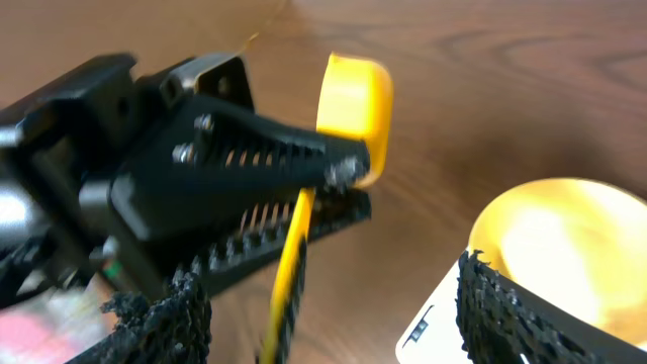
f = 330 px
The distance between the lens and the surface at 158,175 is 9.5 cm.
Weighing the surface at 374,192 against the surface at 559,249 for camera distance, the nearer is the surface at 559,249.
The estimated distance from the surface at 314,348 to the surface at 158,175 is 32.8 cm.
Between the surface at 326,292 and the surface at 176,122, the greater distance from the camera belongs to the surface at 326,292.
